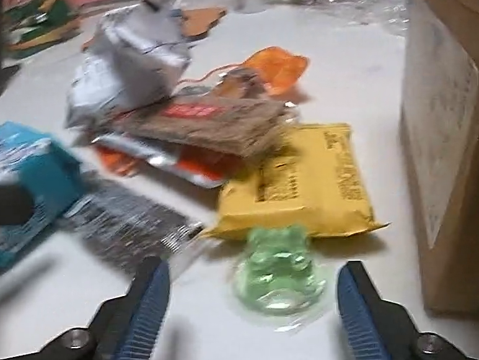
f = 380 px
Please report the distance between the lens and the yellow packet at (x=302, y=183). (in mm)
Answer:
Estimated at 176 mm.
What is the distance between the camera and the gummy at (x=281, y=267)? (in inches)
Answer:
Maybe 5.5 in.
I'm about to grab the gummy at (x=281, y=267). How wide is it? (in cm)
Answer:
Somewhere near 3.4 cm.
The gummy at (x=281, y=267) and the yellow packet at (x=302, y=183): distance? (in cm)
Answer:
I get 4.9 cm.
